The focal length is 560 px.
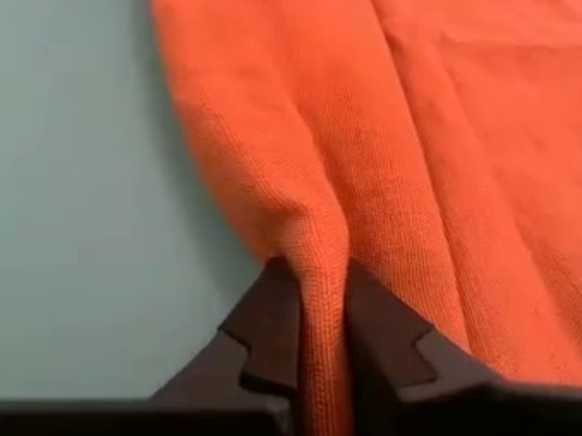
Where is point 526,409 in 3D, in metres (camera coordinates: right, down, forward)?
(0.015, 0.012, 0.038)

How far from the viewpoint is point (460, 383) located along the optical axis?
0.209ft

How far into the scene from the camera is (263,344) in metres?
0.071

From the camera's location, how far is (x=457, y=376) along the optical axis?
66 mm

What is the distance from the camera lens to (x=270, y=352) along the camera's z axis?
0.228ft

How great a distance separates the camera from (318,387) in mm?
81

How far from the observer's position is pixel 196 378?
0.207ft

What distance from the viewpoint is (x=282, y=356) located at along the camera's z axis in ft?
0.226

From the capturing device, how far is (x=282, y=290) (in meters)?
0.088
